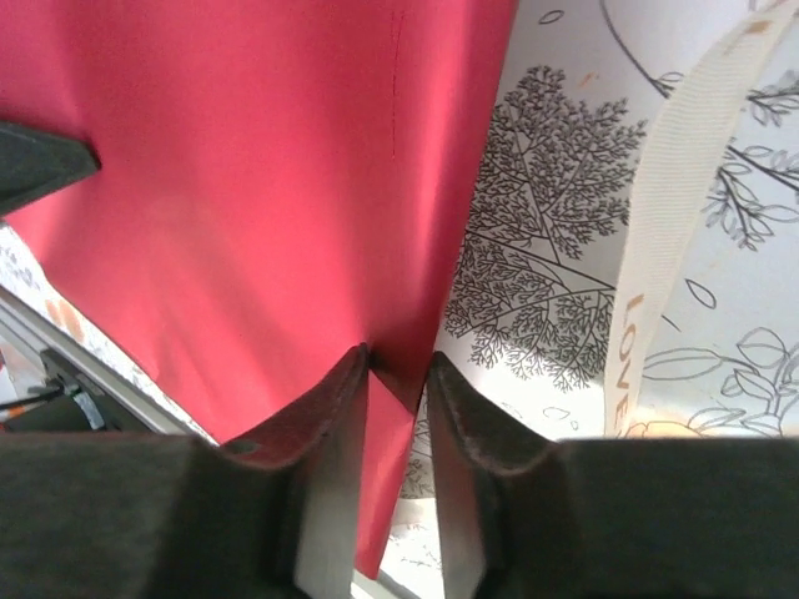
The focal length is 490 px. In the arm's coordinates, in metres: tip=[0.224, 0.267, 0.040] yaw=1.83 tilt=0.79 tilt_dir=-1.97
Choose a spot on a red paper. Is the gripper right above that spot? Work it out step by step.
Red paper: at (267, 224)
Spot straight below the gripper: (416, 347)
Gap right in the image ~ -0.067 m
Gap up in the image ~ 0.030 m
Image right, in the arm's axes = (cos(yaw), sin(yaw)) = (cos(1.83), sin(1.83)) = (-0.256, 0.967)
Image up, in the arm's axes = (-sin(yaw), cos(yaw)) = (-0.967, -0.256)
Move = gap right * image right + gap up * image up = -0.067 * (-0.256, 0.967) + 0.030 * (-0.967, -0.256) = (-0.012, -0.072) m
New position = tip + move = (0.224, 0.267) + (-0.012, -0.072) = (0.212, 0.195) m
Length of the move = sqrt((-0.012)**2 + (-0.072)**2) = 0.073 m
Lined up (within 0.02 m)? 0.073 >= 0.02, so no
